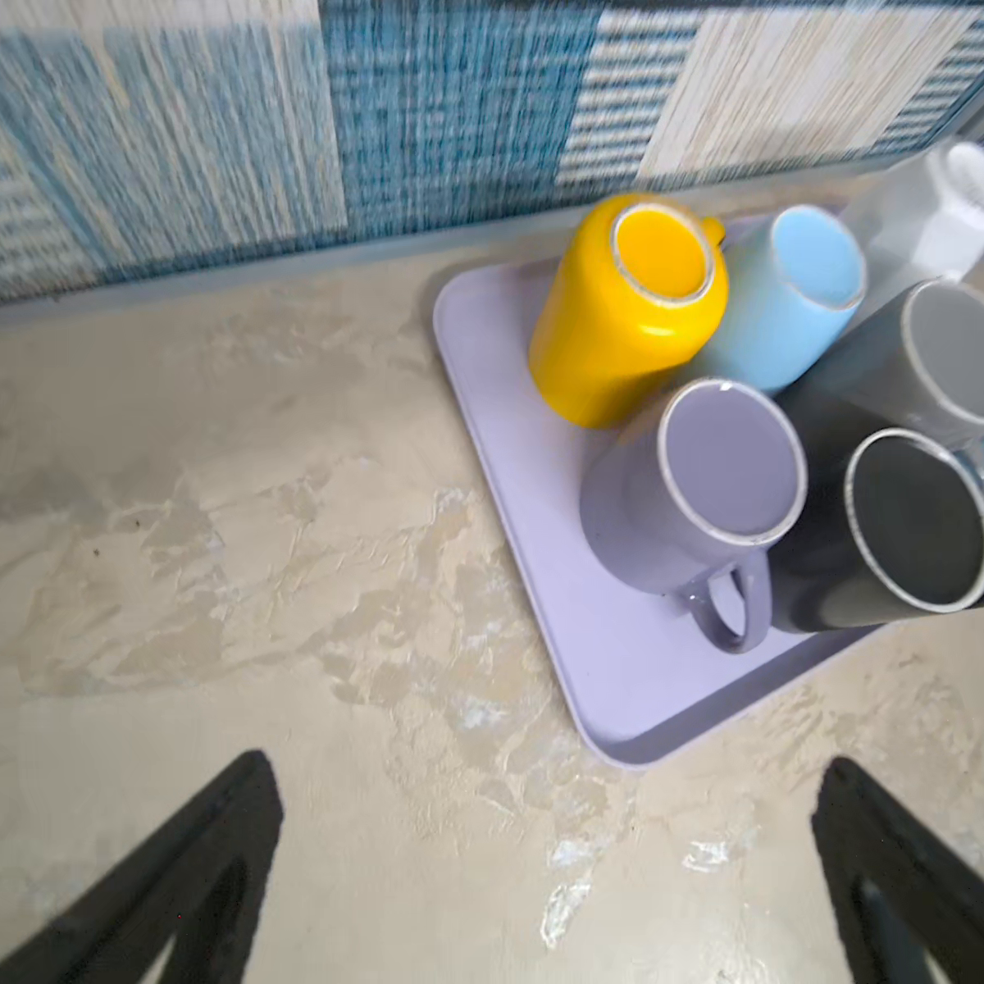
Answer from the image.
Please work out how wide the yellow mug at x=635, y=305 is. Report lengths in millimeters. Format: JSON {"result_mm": 76}
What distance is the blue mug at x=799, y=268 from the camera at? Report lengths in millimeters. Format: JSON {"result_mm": 267}
